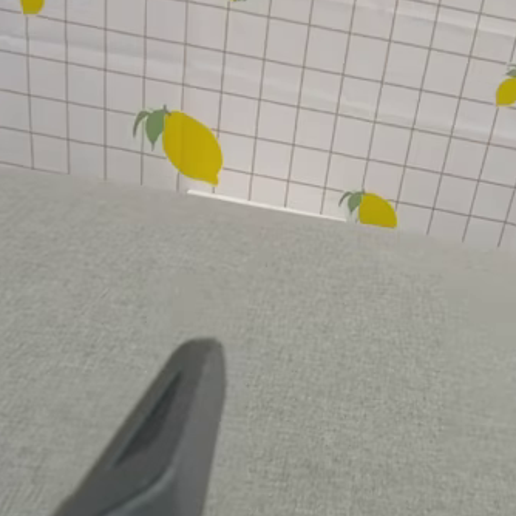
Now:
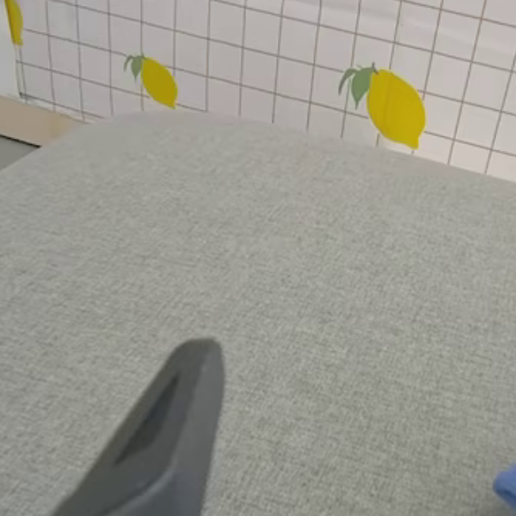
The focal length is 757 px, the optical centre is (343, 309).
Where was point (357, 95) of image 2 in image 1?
[152, 136]
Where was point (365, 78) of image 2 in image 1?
[158, 119]
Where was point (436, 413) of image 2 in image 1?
hidden
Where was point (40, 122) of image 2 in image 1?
out of view
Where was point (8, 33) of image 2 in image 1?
out of view
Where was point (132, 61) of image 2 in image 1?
out of view
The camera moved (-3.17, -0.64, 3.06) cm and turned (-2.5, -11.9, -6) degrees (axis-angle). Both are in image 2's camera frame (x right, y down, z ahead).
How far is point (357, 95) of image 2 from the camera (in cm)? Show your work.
Match in image 1: (152, 136)
Lens distortion: small
Corrected for the turn = (152, 136) rotated by (2.5, 11.9, 6) degrees = (332, 95)
Disparity in x = 332 − 357 = -25 px
Pixels from centre = 332 − 343 = -11 px
Depth = (focal length × move right − pixels from centre × move ahead) / disparity = (757 × (-3.17) − (-11) × 3.06) / (-25) = (-2399.69 − (-33.66)) / (-25) = -2366.03 / (-25) = 94.6 cm
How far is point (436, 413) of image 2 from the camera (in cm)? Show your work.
Match in image 1: hidden, so can't triangulate
Depth ≈ 26.2 cm
